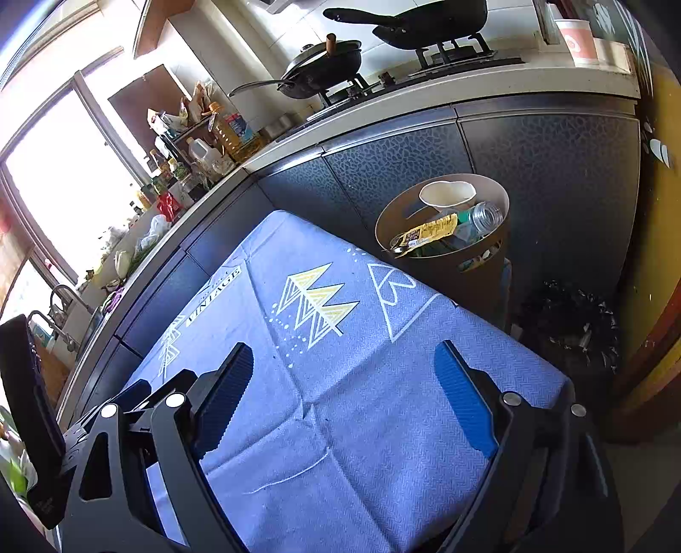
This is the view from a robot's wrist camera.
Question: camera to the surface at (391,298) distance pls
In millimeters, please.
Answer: 252 millimeters or so.

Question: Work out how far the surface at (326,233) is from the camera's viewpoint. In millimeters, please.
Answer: The camera is 399 millimeters from the surface at (326,233).

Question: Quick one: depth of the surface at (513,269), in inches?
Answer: That's 22.2 inches.

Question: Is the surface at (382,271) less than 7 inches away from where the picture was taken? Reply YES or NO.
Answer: NO.

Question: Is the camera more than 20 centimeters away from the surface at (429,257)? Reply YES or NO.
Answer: YES.

